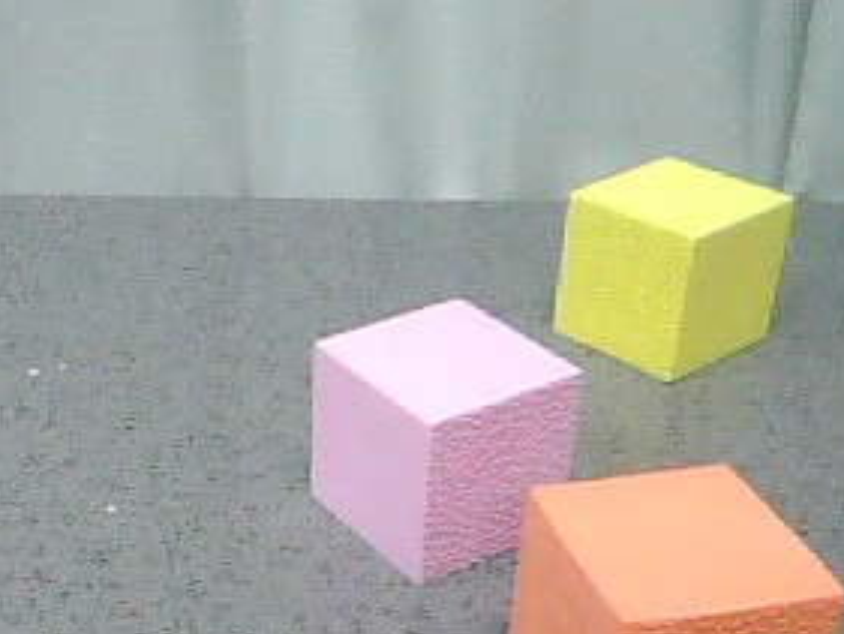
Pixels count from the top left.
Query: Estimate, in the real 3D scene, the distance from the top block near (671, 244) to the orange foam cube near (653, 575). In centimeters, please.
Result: 21.9cm
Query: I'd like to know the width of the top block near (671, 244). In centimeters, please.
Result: 8.5cm
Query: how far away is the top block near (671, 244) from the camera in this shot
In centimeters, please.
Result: 54.3cm
